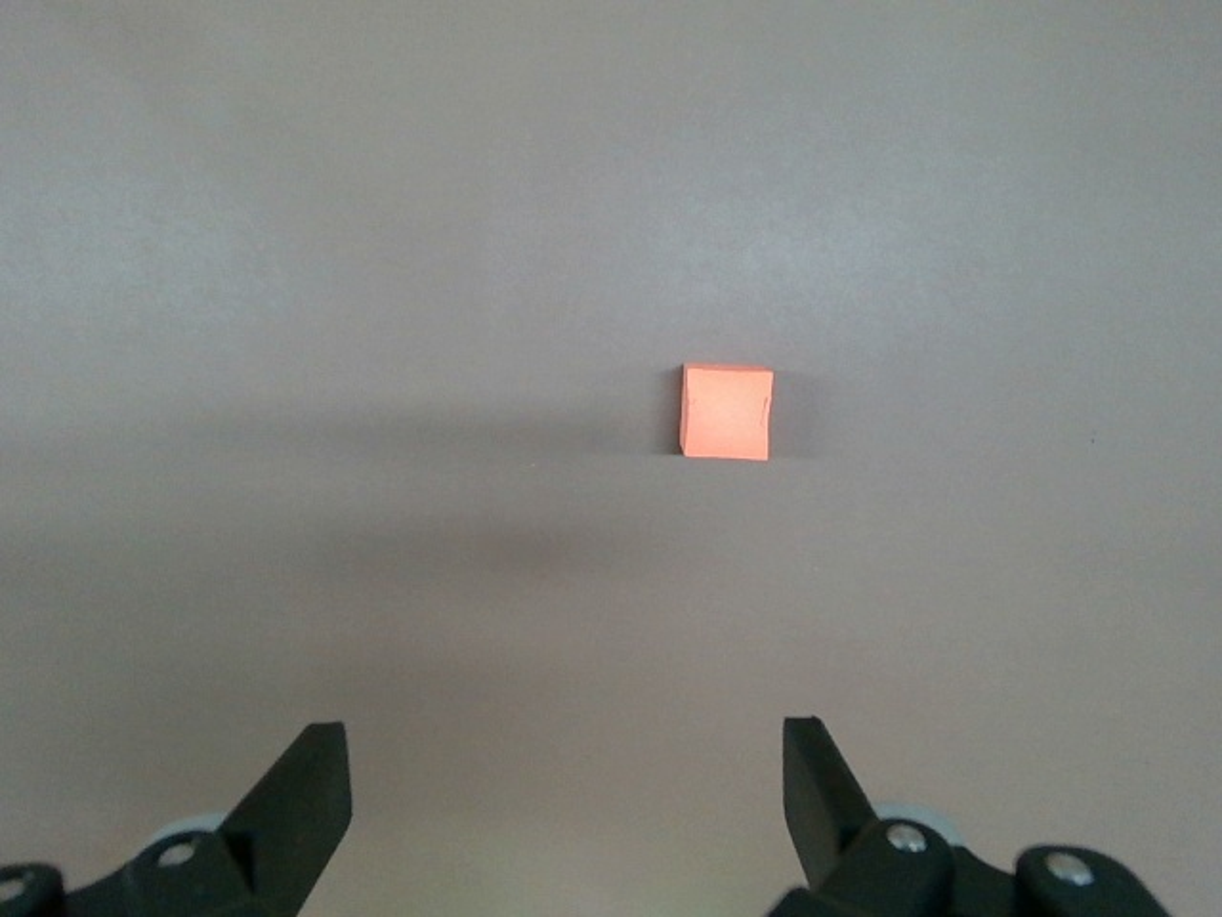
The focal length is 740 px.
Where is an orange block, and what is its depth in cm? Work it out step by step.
Position in the image: (728, 411)
Edges: (722, 459), (727, 366)
Apparent size = √((727 - 722)² + (459 - 366)²) = 93 px
Physical size ≈ 6.8 cm
Depth = focal length · physical size / apparent size = 740 · 6.8 / 93 = 54.1 cm
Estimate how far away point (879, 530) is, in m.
0.584
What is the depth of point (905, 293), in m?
0.547
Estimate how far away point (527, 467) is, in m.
0.593
